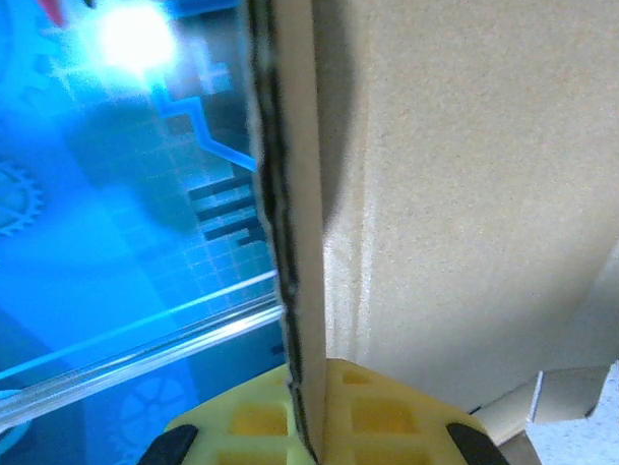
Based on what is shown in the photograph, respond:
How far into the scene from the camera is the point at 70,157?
1.504 ft

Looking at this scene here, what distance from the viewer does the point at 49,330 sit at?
63.0cm

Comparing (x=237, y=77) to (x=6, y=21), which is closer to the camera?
(x=6, y=21)

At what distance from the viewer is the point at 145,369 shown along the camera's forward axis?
0.74m

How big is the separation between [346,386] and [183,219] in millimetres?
545

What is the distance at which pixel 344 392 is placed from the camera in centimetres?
7.4

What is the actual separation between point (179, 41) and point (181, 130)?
0.11 m

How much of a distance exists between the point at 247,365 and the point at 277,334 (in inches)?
3.26

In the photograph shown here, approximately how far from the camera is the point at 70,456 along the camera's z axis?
65.0 centimetres

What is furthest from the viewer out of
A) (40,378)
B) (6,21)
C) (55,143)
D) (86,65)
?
(40,378)

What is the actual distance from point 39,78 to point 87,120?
58 mm

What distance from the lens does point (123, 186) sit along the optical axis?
0.51m

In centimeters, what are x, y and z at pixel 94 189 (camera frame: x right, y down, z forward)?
(-26.9, -5.3, 49.7)

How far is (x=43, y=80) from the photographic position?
396mm

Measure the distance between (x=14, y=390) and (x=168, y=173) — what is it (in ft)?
1.68

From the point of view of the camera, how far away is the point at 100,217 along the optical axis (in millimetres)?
527

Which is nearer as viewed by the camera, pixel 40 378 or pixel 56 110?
pixel 56 110

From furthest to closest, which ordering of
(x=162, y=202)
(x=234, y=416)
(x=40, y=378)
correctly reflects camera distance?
(x=40, y=378) > (x=162, y=202) > (x=234, y=416)

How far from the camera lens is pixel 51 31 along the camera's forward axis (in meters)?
0.37

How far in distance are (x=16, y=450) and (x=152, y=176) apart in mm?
537

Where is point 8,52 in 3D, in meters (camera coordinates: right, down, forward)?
(-0.278, -0.166, 0.371)

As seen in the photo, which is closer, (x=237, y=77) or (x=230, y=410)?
(x=230, y=410)

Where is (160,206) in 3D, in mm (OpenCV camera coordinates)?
(-207, -36, 553)
